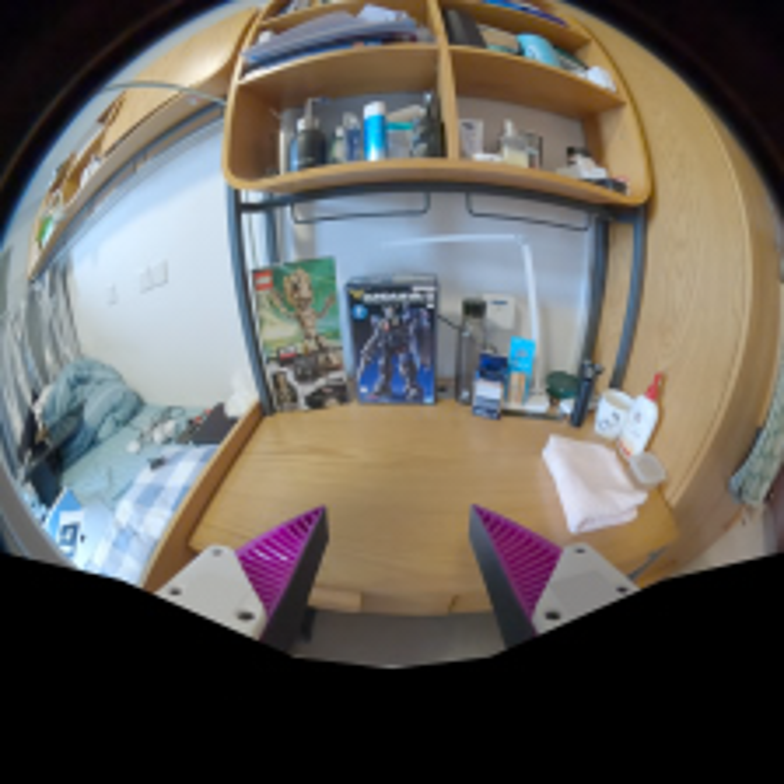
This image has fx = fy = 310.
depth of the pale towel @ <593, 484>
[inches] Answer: 16.8 in
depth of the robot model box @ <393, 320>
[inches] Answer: 25.4 in
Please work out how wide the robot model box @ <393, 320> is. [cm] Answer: 18.7 cm
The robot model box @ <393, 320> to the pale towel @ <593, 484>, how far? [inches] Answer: 20.2 in
